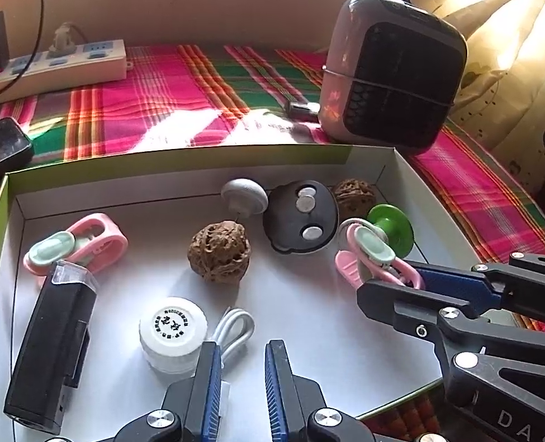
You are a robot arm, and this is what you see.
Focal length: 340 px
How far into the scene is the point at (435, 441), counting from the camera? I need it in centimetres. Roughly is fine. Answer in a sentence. In this image, the depth of the point at (435, 441) is roughly 6 centimeters.
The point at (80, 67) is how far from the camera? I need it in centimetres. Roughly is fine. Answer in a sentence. The point at (80, 67) sits 27 centimeters from the camera.
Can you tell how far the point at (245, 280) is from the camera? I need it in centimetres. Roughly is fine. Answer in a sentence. The estimated depth of the point at (245, 280) from the camera is 17 centimeters.
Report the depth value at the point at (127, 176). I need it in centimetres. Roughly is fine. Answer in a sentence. By my estimate, the point at (127, 176) is 17 centimeters from the camera.
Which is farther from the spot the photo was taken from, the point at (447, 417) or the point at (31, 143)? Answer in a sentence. Between the point at (447, 417) and the point at (31, 143), the one lying at greater depth is the point at (31, 143).
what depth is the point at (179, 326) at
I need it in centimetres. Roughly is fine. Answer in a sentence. The scene depth at the point at (179, 326) is 12 centimeters.
